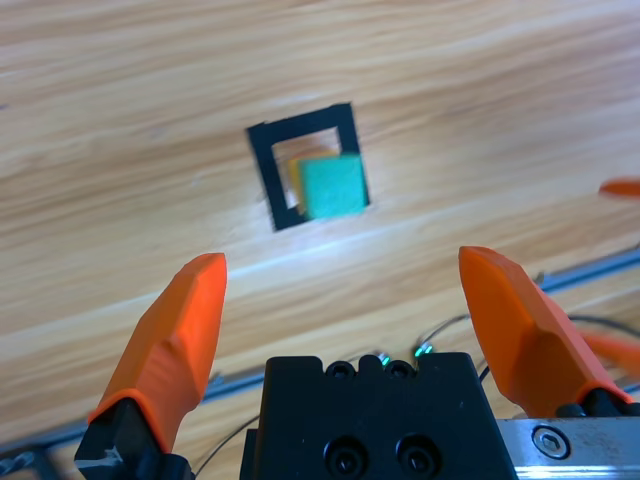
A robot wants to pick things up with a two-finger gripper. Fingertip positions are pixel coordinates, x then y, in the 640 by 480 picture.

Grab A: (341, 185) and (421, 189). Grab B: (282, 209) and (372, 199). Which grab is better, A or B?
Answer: B

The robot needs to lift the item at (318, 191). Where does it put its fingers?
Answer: [[284, 188], [365, 175]]

